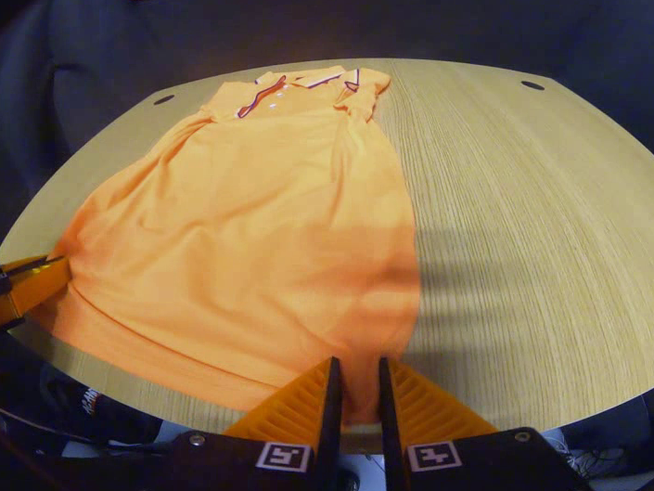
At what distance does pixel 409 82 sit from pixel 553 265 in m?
0.41

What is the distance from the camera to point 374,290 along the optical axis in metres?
0.17

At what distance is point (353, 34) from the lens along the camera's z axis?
0.51m

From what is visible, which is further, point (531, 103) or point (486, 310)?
point (531, 103)

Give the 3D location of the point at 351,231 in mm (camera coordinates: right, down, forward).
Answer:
(16, -10, 197)

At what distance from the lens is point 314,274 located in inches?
7.03

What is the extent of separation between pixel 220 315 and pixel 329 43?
0.68 meters

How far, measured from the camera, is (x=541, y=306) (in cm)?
14.6

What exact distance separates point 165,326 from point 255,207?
4.59 inches

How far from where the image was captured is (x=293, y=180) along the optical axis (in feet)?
0.77

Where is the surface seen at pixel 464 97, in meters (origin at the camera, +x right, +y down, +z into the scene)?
(0.200, -0.251, 0.360)

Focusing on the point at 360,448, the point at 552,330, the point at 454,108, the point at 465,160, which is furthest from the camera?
the point at 454,108

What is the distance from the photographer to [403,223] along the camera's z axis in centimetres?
20.0

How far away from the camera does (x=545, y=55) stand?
0.42 meters

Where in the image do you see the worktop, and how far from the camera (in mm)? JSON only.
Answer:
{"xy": [556, 216], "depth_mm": 192}

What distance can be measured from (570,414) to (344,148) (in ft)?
0.95

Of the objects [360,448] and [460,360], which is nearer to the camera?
[360,448]

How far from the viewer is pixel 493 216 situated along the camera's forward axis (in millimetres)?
199
